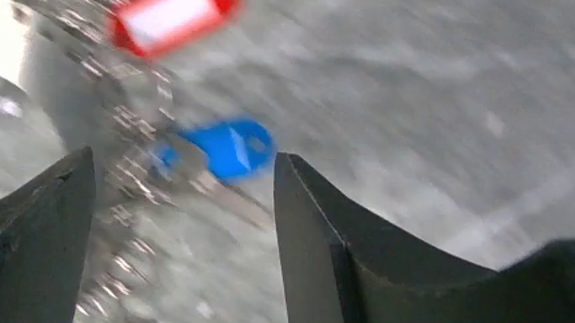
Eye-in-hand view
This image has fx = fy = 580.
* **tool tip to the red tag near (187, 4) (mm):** 71
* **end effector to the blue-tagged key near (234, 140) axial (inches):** 1.6
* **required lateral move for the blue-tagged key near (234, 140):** right
